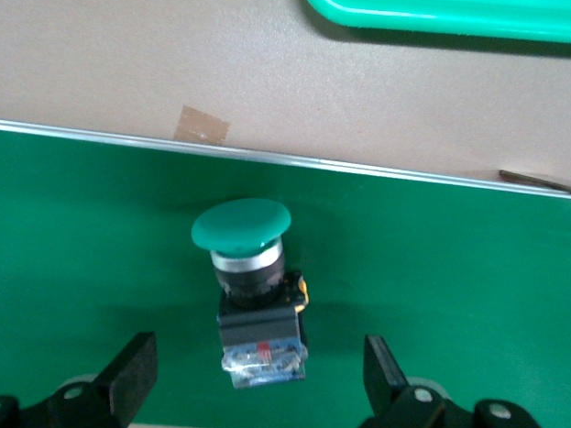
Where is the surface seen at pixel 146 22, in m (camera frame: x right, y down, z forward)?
(-0.078, -0.107, 0.197)

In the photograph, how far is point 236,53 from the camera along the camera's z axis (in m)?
0.202

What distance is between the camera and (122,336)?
6.71 inches

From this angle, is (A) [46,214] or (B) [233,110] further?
(B) [233,110]

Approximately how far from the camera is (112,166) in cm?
14.8

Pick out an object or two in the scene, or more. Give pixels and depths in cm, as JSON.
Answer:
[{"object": "green-capped button", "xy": [251, 295], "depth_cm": 14.4}, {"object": "dark-green belt", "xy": [467, 268], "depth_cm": 16.7}]

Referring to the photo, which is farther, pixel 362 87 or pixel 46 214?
pixel 362 87

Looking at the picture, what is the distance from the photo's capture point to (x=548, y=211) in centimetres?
16.1

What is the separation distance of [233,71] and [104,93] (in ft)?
0.253

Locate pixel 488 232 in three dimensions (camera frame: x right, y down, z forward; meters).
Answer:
(0.094, 0.008, 0.162)

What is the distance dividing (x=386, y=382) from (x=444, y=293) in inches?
2.86

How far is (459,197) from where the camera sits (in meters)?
0.157

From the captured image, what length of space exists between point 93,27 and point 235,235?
0.508ft

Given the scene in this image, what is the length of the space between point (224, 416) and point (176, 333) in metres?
0.055

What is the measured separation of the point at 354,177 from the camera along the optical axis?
0.153 m

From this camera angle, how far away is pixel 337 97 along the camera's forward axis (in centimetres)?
21.0

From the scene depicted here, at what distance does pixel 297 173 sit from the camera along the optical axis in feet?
0.498

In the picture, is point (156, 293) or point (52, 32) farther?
point (52, 32)
